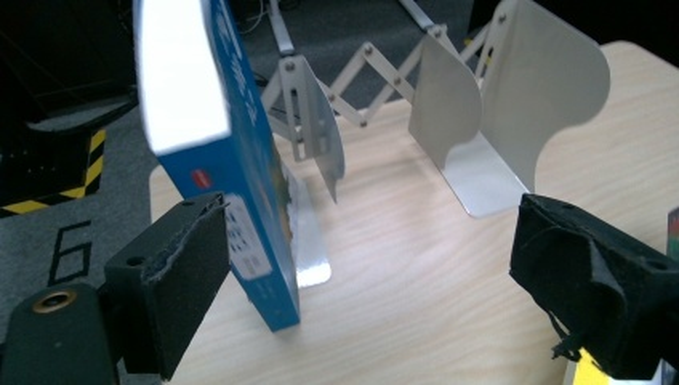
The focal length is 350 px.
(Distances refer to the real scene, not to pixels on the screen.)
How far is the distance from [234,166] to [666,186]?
507 millimetres

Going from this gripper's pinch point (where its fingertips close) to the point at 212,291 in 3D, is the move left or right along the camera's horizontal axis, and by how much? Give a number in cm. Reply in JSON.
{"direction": "left", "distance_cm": 4.1}

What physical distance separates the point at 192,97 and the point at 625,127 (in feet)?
1.836

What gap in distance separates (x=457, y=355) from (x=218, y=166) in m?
0.270

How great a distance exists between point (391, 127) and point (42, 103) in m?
1.545

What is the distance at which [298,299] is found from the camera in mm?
334

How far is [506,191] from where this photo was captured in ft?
1.339

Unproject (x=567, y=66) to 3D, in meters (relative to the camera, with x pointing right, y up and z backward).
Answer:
(0.210, 0.115, -0.316)

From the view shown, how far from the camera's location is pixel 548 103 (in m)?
0.347

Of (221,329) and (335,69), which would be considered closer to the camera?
(221,329)

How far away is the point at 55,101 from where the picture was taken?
1.379 metres

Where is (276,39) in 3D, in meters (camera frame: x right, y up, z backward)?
(-0.315, 0.772, -1.747)

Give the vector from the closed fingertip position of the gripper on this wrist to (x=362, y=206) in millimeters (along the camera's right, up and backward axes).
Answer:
(18, -8, -287)

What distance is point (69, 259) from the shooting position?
1061 mm

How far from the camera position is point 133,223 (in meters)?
1.133

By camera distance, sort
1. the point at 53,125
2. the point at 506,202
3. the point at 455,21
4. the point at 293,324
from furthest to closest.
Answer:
the point at 455,21, the point at 53,125, the point at 506,202, the point at 293,324

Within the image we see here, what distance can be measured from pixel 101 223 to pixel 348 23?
58.36 inches

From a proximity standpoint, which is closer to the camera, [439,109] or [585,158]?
[439,109]

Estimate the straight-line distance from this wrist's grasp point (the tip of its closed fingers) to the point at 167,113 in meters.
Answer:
0.090

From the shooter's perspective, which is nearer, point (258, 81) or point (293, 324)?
point (293, 324)

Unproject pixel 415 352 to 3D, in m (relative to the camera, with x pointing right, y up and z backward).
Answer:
(0.068, -0.141, -0.307)

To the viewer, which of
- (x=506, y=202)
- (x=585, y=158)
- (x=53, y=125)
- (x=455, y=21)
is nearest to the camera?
(x=506, y=202)

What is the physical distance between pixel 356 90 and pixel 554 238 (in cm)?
149.5

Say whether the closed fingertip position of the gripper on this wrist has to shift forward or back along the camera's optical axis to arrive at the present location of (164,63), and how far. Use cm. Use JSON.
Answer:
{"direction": "forward", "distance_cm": 4.1}

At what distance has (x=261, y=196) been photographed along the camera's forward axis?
0.646 feet

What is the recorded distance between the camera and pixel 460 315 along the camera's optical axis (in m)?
0.325

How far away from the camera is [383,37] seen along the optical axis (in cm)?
174.6
